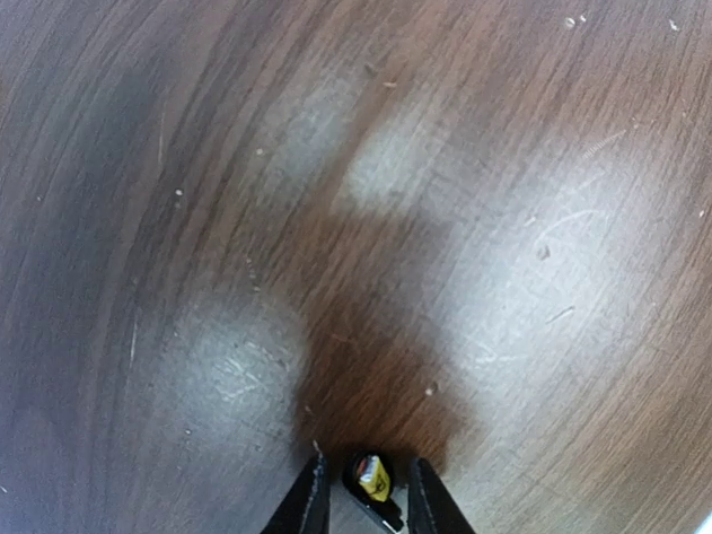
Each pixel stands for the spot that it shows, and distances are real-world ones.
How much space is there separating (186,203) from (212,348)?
36 millimetres

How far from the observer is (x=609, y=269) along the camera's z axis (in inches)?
3.32

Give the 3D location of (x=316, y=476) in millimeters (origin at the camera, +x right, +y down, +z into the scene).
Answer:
(-10, 49, 80)

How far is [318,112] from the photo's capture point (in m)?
0.083

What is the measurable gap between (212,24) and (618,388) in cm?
15.0

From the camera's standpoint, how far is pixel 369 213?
8.5cm

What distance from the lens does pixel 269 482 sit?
9.4 cm

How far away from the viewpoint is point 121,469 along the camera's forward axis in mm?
96

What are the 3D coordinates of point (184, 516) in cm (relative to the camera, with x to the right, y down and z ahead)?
(-5.7, 8.1, 9.8)

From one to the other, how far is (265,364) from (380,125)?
0.207 ft

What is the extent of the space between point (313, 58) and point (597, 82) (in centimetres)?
7.4

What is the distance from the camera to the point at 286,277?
87 millimetres

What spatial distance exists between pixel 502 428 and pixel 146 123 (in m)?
0.124

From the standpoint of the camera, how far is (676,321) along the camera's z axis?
85 mm

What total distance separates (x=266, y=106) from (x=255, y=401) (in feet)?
0.239

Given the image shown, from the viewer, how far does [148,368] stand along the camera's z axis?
0.300ft

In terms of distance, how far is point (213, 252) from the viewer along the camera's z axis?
0.087 meters

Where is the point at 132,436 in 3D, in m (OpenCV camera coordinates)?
(-0.069, 0.051, 0.094)
